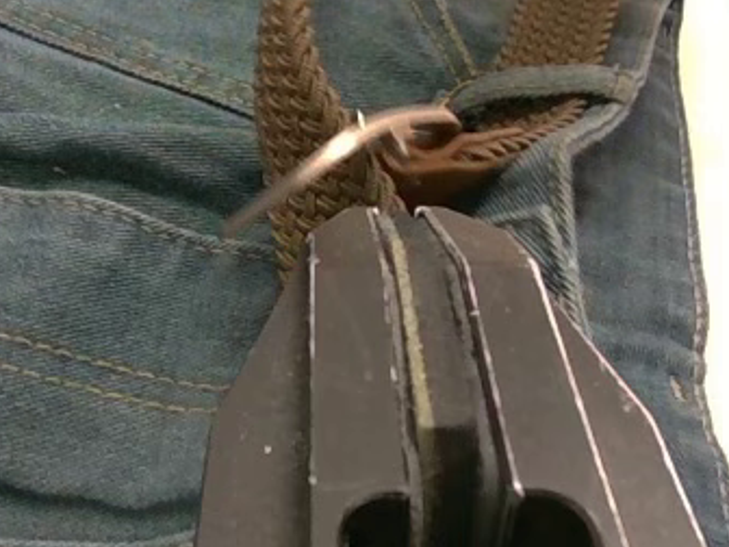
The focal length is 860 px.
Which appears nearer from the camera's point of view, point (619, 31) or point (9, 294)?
point (9, 294)

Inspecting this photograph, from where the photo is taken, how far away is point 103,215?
177 mm

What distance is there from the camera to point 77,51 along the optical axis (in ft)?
0.702

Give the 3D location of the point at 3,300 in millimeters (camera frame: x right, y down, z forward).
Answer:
(-69, 5, 161)

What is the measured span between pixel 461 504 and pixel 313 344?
0.052 feet

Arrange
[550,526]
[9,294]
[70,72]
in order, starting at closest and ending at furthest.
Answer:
[550,526], [9,294], [70,72]

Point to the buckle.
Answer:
[376,146]

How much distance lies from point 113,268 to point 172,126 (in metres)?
0.043

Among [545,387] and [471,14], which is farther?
[471,14]

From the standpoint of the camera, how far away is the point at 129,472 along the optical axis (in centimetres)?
14.6

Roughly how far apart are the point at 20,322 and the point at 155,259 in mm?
29

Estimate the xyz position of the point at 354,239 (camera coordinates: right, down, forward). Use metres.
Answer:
(-0.001, -0.003, 0.076)

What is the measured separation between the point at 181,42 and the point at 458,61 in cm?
8.0

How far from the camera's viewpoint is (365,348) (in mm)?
65

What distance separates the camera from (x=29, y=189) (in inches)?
7.17

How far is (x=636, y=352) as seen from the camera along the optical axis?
7.84 inches

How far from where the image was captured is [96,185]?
0.185 meters

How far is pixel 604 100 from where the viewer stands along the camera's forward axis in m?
0.213
